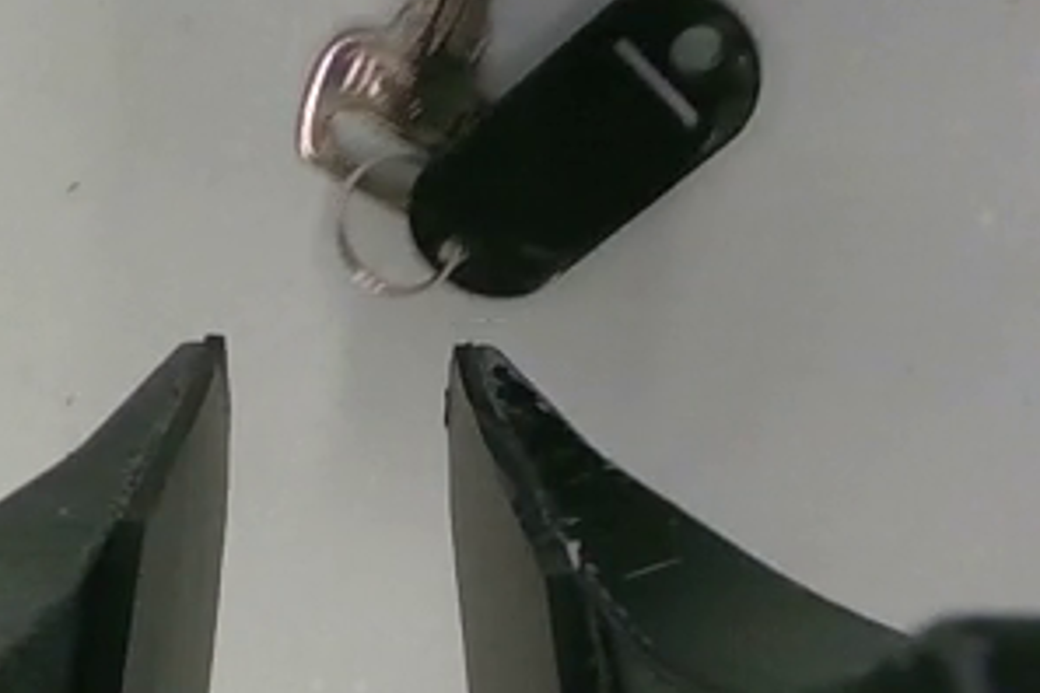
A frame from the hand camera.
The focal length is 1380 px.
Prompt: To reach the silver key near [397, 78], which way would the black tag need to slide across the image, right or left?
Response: left

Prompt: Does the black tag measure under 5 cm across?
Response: yep

